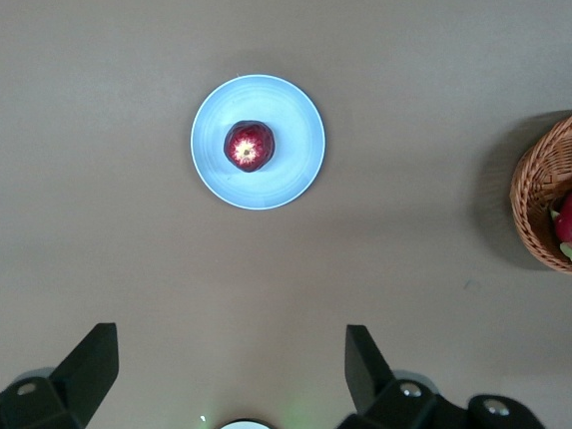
width of the blue plate at column 269, row 100?
[A] 0.129 m
[B] 0.201 m
[B]
Check whether the width of the dark red apple at column 249, row 143 is under 0.05 m.
[A] Yes
[B] No
[B]
What is the distance between the blue plate at column 269, row 100 and the dark red apple at column 249, row 143, measured point to point?
[A] 0.099 m
[B] 0.215 m
[A]
What depth would a depth sensor at the camera report for the dark red apple at column 249, row 143?
[A] 0.519 m
[B] 0.243 m
[A]
From this vantage point, how far off is the blue plate at column 269, row 100?
[A] 0.901 m
[B] 0.578 m
[C] 1.402 m
[D] 0.372 m
[B]
